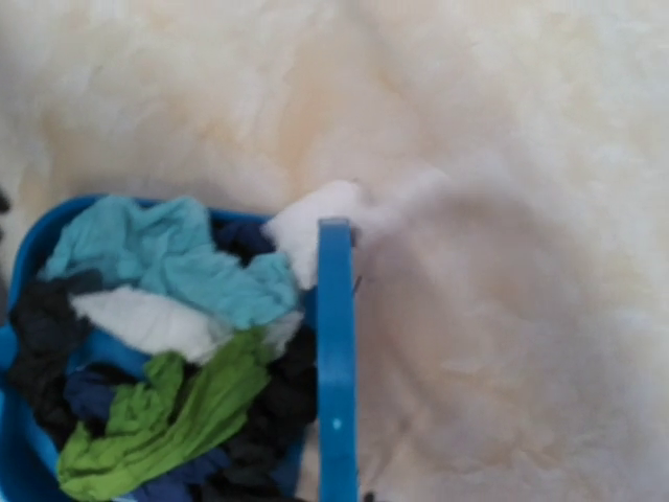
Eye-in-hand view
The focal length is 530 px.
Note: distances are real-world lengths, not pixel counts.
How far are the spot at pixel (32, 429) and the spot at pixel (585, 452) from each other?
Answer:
23.9 centimeters
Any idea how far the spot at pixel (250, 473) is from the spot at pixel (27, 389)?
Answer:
7.9 centimeters
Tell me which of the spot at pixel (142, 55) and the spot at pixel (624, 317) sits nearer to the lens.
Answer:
The spot at pixel (142, 55)
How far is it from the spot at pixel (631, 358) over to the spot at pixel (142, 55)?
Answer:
26.2 centimeters
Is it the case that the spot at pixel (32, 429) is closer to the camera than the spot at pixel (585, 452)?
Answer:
Yes
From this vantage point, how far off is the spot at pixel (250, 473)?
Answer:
16.6 centimeters
